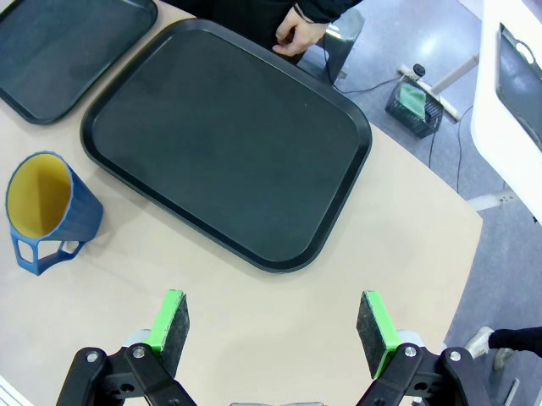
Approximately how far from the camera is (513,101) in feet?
1.774

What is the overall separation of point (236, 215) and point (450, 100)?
188.3 cm

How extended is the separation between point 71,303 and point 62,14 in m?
0.461

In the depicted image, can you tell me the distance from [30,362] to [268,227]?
0.368m

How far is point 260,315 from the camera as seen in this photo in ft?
1.137

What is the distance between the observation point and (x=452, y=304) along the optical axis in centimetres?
40.9

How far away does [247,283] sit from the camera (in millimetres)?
350

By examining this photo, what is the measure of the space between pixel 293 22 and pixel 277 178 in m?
0.311

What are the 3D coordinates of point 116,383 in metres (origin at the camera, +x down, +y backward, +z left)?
(0.060, -0.083, 0.053)

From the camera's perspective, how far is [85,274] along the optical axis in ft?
1.011

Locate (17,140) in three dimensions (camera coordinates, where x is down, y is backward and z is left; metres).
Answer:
(-0.094, -0.310, 0.354)

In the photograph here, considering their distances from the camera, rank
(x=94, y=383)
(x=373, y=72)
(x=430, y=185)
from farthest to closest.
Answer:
(x=373, y=72)
(x=430, y=185)
(x=94, y=383)

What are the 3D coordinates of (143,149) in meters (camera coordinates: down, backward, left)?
(-0.073, -0.348, 0.158)

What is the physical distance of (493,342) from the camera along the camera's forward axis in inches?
50.94

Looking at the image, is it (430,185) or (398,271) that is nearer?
(398,271)

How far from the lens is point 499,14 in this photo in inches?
25.81

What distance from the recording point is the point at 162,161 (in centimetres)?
35.1

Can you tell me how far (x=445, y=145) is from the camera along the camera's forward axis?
1563mm

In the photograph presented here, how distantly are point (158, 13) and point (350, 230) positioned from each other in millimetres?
437

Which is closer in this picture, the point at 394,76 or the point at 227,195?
the point at 227,195

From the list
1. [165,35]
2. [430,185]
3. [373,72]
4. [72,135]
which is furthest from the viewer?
[373,72]

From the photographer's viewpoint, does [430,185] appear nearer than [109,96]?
No

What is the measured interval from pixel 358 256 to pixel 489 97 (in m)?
0.517
